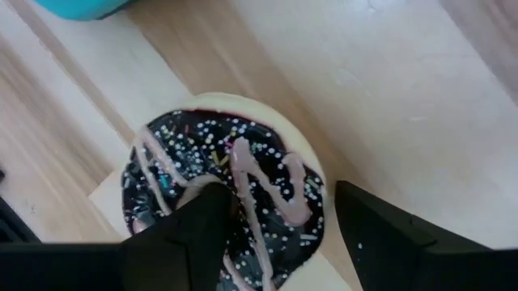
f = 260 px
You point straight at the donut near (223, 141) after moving 2.2 cm left and 2.7 cm up.
